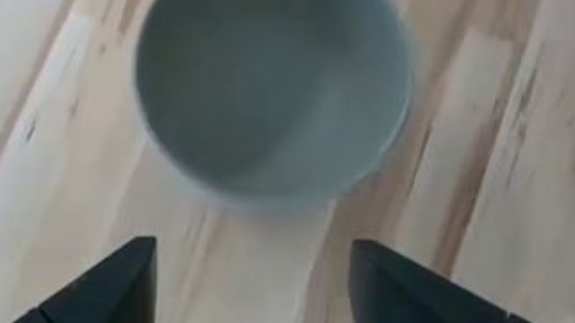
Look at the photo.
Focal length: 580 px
### The point at (381, 0) is how far from the camera, in centimetres? Return JSON.
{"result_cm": 33.7}

### The point at (420, 84) is how far from the camera, in centimetres? Return JSON.
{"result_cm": 41.7}

### The point at (188, 140) is how far from the camera, in centimetres? Return JSON.
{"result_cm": 33.3}

### The point at (402, 106) is how far from the camera, in centimetres? Return JSON.
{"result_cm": 32.3}

